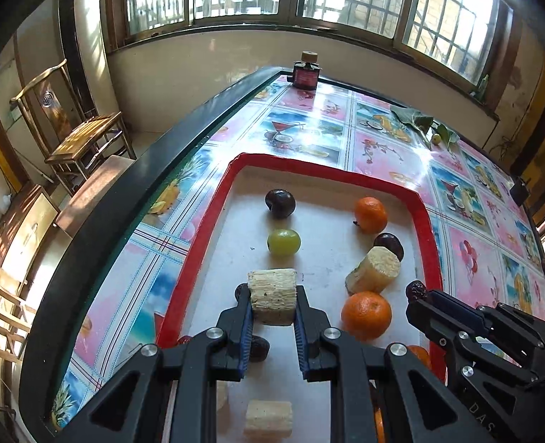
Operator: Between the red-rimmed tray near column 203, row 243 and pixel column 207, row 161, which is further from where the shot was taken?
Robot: Pixel column 207, row 161 sits farther back.
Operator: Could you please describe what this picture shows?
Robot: Two black grippers are at work over a red-rimmed tray of small round and blocky items, with one gripper holding a pale block and the other a small dark object.
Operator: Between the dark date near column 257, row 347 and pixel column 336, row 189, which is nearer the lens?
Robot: The nearer one is the dark date near column 257, row 347.
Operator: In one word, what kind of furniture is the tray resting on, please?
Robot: Table
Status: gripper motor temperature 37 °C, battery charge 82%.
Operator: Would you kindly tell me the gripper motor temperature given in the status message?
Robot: It is 37 °C.
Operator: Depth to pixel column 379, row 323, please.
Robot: Maybe 4.7 inches.
